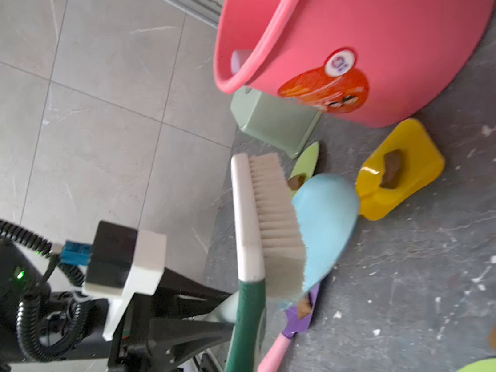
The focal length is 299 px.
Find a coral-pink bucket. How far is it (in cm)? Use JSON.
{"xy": [406, 31], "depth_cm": 22.5}
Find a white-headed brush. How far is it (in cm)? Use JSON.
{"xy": [278, 221], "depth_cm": 12.3}
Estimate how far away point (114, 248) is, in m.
0.193
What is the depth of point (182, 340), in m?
0.248
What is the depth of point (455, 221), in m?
0.241
